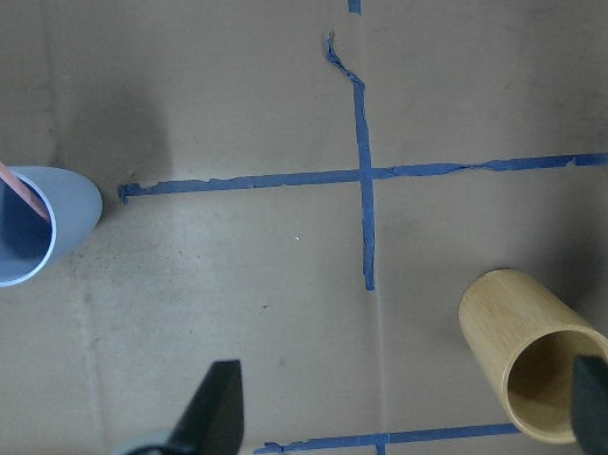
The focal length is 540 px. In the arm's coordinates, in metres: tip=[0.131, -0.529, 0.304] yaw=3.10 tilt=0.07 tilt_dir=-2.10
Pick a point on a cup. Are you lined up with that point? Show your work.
Cup: pixel (28, 228)
Spot straight below the gripper: (369, 230)
Offset right in the picture ≈ -0.271 m
Offset up in the picture ≈ 0.012 m
Picture right, in the arm's axes = (cos(yaw), sin(yaw)) = (cos(3.10), sin(3.10)) = (-0.999, 0.042)
Picture up, in the arm's axes = (-sin(yaw), cos(yaw)) = (-0.042, -0.999)
Move = offset right × picture right + offset up × picture up = -0.271 × (-0.999, 0.042) + 0.012 × (-0.042, -0.999) = (0.270, -0.023) m
Goal = tip + move = (0.131, -0.529) + (0.270, -0.023) = (0.401, -0.552) m
Length of the move = √(0.270² + (-0.023)²) = 0.271 m
Lined up (within 0.02 m)? 0.271 ≥ 0.02, so no
